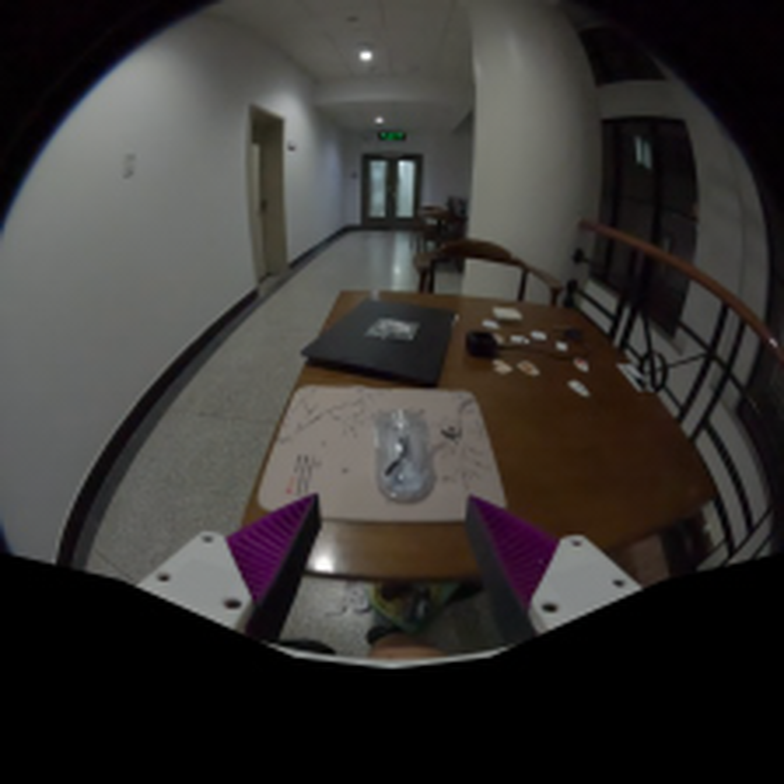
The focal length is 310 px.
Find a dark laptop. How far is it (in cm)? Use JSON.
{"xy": [397, 341], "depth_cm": 55.2}
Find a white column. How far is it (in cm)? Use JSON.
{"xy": [537, 152], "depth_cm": 109.2}
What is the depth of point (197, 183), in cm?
142.4
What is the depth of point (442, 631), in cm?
72.3
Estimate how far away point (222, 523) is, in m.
0.995
